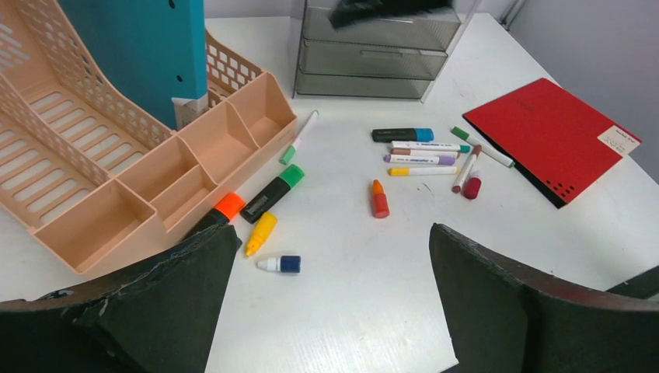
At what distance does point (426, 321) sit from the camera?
1.361 feet

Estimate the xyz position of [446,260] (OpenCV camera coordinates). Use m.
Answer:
(0.042, 0.026, 0.126)

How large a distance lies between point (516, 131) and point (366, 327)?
481mm

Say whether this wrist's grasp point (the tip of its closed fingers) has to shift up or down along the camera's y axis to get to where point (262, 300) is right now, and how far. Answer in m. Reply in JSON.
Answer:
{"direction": "down", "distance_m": 0.110}

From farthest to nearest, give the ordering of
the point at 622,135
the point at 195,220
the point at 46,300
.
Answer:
the point at 622,135 > the point at 195,220 > the point at 46,300

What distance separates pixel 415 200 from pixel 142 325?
1.530 ft

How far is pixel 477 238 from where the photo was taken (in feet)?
1.63

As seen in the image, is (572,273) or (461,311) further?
(572,273)

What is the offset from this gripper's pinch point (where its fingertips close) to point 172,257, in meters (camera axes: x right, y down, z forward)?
(-0.046, 0.002, -0.050)

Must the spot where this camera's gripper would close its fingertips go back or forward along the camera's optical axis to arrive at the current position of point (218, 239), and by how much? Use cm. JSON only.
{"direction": "back", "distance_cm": 2.0}

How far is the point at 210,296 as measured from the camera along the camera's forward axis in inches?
4.78

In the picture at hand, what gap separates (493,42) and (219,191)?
0.77m

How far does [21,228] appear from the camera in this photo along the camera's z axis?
385 mm

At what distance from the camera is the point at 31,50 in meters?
0.44

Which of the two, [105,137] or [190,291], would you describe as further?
[105,137]

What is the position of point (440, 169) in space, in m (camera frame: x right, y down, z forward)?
(0.173, -0.033, 0.548)

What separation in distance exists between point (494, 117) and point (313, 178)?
1.304 feet

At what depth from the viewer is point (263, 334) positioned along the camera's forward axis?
37.2cm

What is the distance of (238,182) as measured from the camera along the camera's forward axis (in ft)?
1.49

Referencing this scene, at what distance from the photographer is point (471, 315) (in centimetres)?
10.4

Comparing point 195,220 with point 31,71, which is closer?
point 195,220

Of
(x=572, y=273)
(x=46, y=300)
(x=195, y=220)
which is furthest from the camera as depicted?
(x=572, y=273)

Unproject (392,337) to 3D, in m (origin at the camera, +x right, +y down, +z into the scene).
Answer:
(0.069, 0.174, 0.397)

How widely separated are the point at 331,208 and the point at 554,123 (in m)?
0.52

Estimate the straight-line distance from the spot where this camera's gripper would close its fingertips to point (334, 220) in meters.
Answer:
0.32

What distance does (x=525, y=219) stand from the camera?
534 millimetres

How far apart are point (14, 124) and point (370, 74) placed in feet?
1.68
